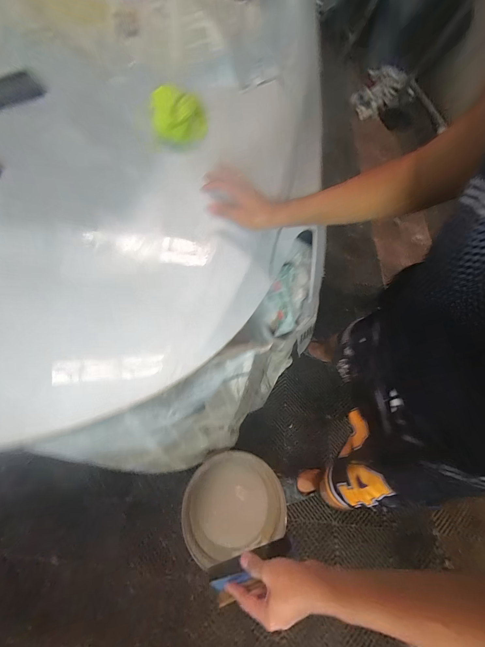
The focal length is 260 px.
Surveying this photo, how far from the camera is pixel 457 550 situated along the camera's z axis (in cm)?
97.7

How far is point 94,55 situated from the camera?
0.56 metres

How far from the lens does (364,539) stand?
1.00 metres

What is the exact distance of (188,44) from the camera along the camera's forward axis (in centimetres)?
60.9

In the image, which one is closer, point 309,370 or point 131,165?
point 131,165

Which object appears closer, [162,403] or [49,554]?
[162,403]

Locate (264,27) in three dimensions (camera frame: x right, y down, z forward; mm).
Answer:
(56, -760, 672)

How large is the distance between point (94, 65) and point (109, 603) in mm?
1493

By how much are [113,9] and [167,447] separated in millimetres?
971

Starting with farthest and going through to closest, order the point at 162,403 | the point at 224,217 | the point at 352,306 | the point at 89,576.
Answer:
the point at 352,306 > the point at 89,576 > the point at 162,403 > the point at 224,217

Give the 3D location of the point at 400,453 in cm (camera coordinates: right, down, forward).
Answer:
(28.3, 23.3, 46.9)

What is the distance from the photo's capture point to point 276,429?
1.20m

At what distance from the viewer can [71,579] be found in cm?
86.1

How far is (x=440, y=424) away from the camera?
45.5cm

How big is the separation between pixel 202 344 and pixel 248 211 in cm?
27.3

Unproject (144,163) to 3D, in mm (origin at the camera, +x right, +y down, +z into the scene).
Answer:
(-202, -331, 539)

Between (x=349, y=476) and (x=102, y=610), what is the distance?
931 millimetres

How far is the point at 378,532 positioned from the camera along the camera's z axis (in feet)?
3.32

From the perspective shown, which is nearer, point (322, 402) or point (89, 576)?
point (89, 576)

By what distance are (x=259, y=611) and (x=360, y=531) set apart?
88.7 centimetres

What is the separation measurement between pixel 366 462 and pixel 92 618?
1.01 meters

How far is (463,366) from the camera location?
1.518 feet

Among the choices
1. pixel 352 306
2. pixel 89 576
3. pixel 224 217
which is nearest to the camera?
pixel 224 217
